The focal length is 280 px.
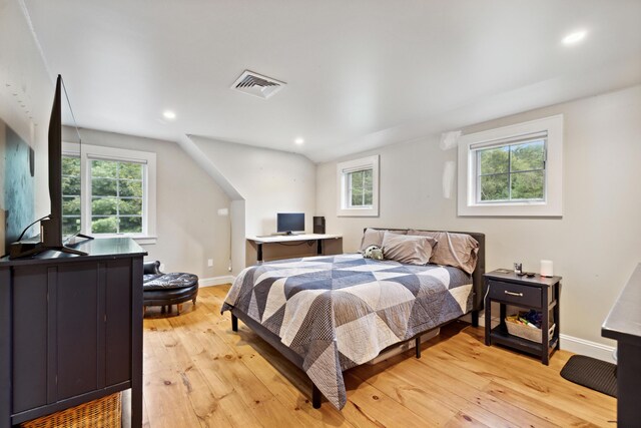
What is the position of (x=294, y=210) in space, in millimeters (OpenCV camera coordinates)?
(-476, -56, 5301)

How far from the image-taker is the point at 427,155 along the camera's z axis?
3.71 metres

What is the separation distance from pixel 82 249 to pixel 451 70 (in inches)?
108

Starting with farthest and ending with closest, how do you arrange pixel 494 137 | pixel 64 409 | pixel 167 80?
pixel 494 137, pixel 167 80, pixel 64 409

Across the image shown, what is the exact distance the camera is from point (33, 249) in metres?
1.24

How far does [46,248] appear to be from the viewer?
1263mm

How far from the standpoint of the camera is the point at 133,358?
4.55ft

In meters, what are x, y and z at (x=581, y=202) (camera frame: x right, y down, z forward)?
(2.29, -0.10, 2.50)

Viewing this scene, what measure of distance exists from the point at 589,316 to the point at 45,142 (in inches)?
181

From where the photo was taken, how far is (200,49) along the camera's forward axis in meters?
1.97

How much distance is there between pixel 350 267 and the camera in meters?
2.96

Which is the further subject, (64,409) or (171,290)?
(171,290)

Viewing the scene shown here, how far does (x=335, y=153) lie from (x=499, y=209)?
9.07 feet

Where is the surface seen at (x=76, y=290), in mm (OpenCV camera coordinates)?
(-1082, 338, 1261)

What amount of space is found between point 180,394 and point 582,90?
3942 mm

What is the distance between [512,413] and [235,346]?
2164mm

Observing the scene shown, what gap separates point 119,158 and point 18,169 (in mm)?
2929

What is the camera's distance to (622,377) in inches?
26.3

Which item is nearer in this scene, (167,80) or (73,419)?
(73,419)

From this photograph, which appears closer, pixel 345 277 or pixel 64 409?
pixel 64 409

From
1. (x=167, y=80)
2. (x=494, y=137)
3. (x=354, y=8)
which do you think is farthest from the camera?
(x=494, y=137)

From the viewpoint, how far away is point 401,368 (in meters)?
2.29

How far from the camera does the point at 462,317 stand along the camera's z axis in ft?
9.99
